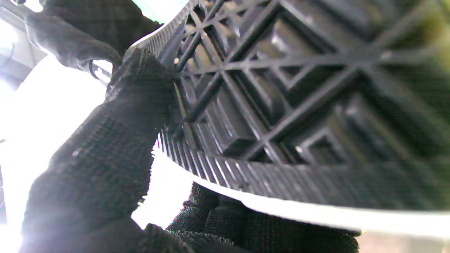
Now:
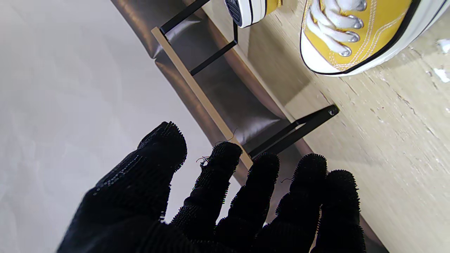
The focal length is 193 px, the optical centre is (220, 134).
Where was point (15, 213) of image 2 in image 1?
out of view
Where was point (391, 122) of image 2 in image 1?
out of view
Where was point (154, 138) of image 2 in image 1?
on the gripper
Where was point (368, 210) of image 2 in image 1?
out of view
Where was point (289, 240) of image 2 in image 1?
on the gripper
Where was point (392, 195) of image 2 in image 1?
out of view
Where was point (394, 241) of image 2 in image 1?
out of view
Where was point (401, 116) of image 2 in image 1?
out of view
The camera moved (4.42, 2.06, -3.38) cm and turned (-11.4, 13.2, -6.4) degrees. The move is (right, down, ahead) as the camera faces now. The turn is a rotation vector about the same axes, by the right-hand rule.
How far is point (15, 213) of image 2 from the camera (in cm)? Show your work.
In image 1: out of view, so can't triangulate
Estimated depth ≈ 55.9 cm
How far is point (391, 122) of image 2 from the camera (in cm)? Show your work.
In image 1: out of view, so can't triangulate
Estimated depth ≈ 20.8 cm
